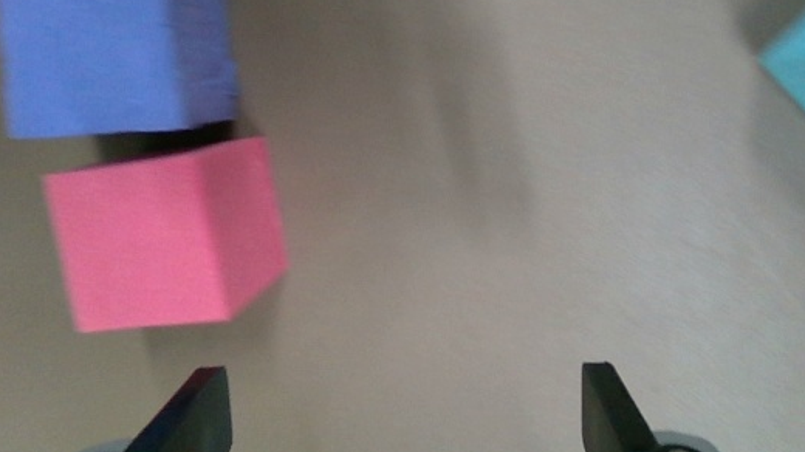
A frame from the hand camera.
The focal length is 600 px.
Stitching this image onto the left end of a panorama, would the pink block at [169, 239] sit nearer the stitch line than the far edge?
no

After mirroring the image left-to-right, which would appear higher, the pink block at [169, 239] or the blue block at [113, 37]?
the blue block

